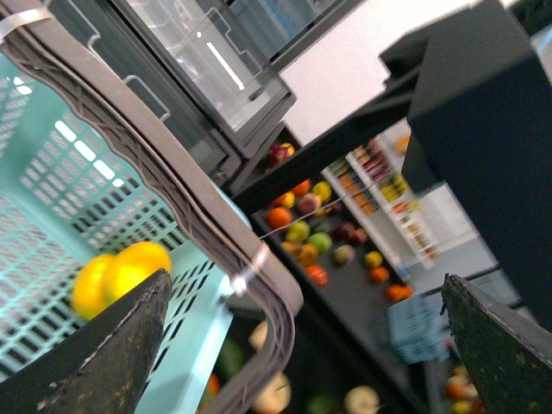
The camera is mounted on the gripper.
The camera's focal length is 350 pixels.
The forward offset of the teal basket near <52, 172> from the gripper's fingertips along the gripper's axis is 28 cm.
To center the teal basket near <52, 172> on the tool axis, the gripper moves 26 cm left and 9 cm down.
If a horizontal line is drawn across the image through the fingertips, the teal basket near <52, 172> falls above it.
